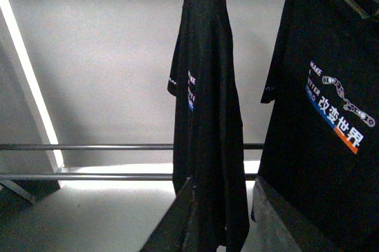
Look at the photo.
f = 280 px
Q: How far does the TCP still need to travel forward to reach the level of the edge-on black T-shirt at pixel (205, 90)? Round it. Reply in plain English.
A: Only counting the approach direction, the edge-on black T-shirt at pixel (205, 90) is forward of the fingertip plane by 0.23 m.
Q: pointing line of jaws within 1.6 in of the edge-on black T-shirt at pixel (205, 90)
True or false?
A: False
